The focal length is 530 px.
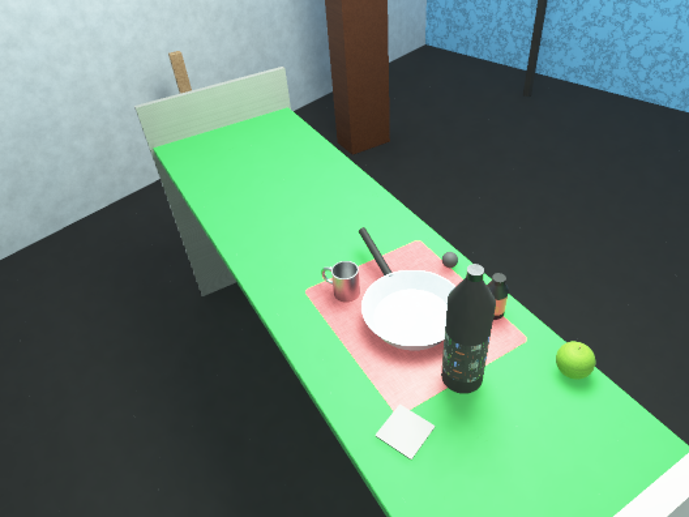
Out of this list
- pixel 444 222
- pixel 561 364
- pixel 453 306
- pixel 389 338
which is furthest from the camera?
pixel 444 222

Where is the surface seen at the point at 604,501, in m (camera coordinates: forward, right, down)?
(0.908, 0.456, 0.425)

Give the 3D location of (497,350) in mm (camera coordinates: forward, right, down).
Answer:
(1165, 342, 205)

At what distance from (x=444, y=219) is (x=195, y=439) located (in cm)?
158.6

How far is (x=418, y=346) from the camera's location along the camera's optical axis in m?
1.141

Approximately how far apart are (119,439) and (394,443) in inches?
52.26

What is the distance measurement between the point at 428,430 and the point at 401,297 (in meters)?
0.364

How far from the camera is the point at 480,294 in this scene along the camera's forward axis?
92.6 cm

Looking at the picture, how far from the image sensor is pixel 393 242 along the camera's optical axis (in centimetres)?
146.9

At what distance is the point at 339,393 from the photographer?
1.117 meters

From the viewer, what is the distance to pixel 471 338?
0.973 metres

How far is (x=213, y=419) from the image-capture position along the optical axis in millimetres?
1976

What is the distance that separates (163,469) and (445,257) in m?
1.236

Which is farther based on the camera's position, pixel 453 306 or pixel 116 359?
pixel 116 359

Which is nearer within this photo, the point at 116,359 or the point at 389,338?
the point at 389,338

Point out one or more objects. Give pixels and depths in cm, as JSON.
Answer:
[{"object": "bottle", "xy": [500, 294], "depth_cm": 117.8}, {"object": "mug", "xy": [343, 286], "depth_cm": 127.3}, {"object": "tile", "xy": [405, 431], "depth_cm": 103.3}, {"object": "pan", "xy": [406, 304], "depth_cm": 128.3}]

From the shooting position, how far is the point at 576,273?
2393 millimetres

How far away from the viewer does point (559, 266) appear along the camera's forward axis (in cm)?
243.2
